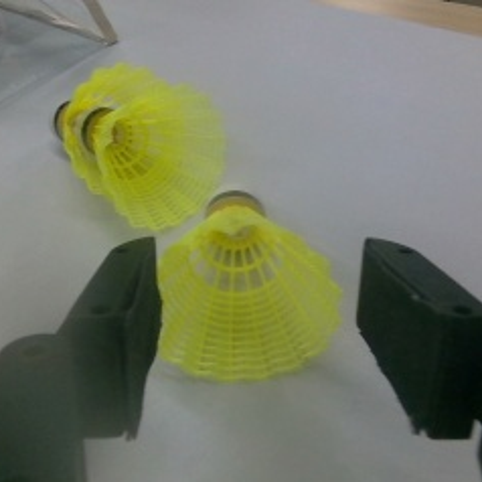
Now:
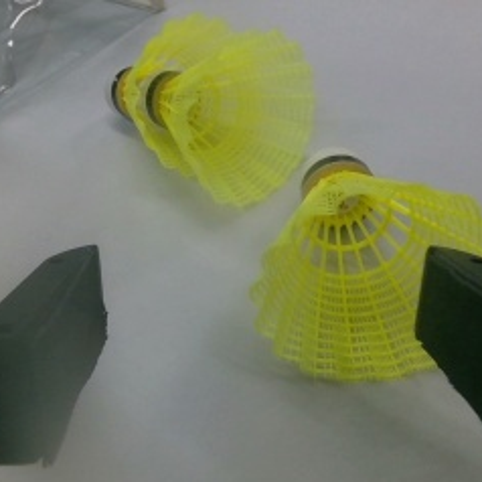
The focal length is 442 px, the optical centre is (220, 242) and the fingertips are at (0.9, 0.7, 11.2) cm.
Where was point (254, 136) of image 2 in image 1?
[175, 168]
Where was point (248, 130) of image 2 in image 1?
[170, 162]
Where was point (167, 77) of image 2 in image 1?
[101, 113]
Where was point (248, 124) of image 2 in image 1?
[170, 157]
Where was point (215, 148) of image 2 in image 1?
[141, 177]
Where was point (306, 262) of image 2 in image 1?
[200, 280]
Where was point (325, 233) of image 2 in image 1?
[221, 256]
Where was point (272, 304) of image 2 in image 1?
[163, 315]
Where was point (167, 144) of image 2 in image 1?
[97, 172]
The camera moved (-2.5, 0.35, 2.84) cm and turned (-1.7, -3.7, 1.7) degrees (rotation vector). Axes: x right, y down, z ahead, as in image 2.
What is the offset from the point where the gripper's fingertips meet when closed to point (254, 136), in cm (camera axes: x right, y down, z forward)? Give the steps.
Match in image 1: (175, 168)
Lens distortion: small
With the camera's turn undone = (175, 168) rotated by (1.7, 3.7, -1.7) degrees = (201, 156)
Parallax in x = 201 - 254 = -53 px
Pixels from centre = 201 - 220 = -19 px
Depth = (focal length * move right - pixels from centre * move ahead) / parallax = (442 * (-2.5) - (-19) * 2.84) / (-53) = (-1105 - (-53.96)) / (-53) = -1051.04 / (-53) = 19.8 cm
Right of the camera = (x - centre x) * depth / focal length = (254 - 220) * 19.8 / 442 = 1.5 cm
Down from the camera = (y - centre y) * depth / focal length = (136 - 242) * 19.8 / 442 = -4.7 cm
Offset = (right, down, depth) - fingertips = (1.5, -4.7, 19.8) - (0.9, 0.7, 11.2) = (0.6, -5.4, 8.6) cm
Would the fingertips close on that exact spot? no
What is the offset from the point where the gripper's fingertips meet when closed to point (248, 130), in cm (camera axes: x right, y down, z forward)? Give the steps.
Match in image 1: (170, 162)
Lens distortion: small
With the camera's turn undone = (170, 162) rotated by (1.7, 3.7, -1.7) degrees = (196, 150)
Parallax in x = 196 - 248 = -52 px
Pixels from centre = 196 - 220 = -24 px
Depth = (focal length * move right - pixels from centre * move ahead) / parallax = (442 * (-2.5) - (-24) * 2.84) / (-52) = (-1105 - (-68.16)) / (-52) = -1036.84 / (-52) = 19.9 cm
Right of the camera = (x - centre x) * depth / focal length = (248 - 220) * 19.9 / 442 = 1.3 cm
Down from the camera = (y - centre y) * depth / focal length = (130 - 242) * 19.9 / 442 = -5.0 cm
Offset = (right, down, depth) - fingertips = (1.3, -5.0, 19.9) - (0.9, 0.7, 11.2) = (0.4, -5.7, 8.7) cm
Would the fingertips close on that exact spot? no
